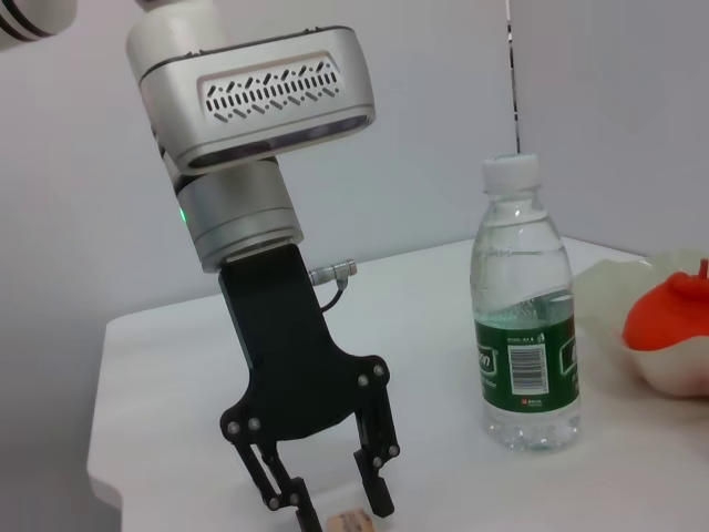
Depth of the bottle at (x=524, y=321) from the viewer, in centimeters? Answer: around 39.0 cm
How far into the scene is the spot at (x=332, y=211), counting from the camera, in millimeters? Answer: around 913 mm
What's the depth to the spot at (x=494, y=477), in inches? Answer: around 15.4 in
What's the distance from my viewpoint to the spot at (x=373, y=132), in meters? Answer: around 0.903 m
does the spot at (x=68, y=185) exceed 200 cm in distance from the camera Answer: no
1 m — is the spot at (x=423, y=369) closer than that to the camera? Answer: yes
